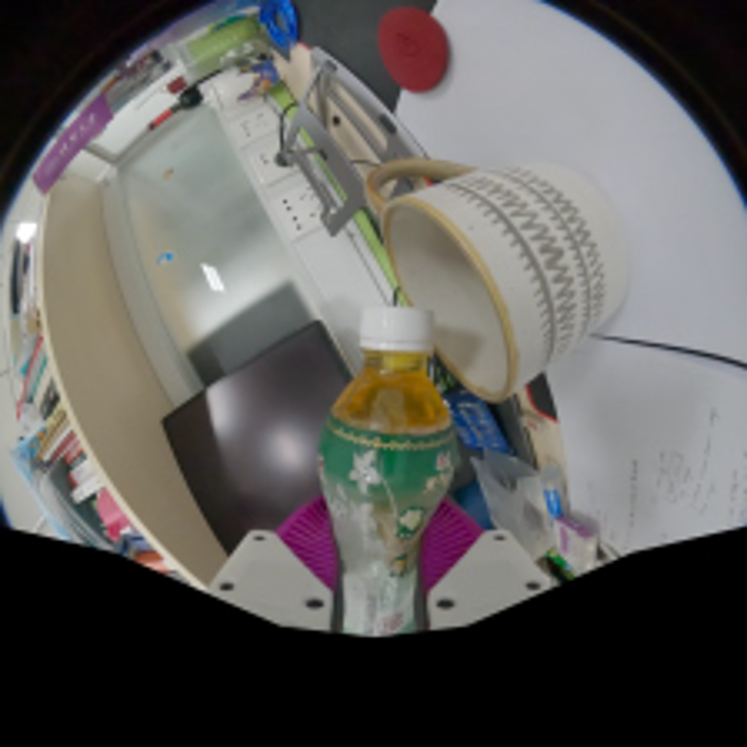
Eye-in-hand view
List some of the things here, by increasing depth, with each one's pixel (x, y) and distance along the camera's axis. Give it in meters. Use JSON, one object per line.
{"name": "white patterned mug", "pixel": [515, 268], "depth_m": 0.067}
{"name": "clear plastic bag", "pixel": [511, 488], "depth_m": 0.294}
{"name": "black monitor", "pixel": [245, 448], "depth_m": 0.374}
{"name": "white power strip", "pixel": [298, 211], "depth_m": 0.392}

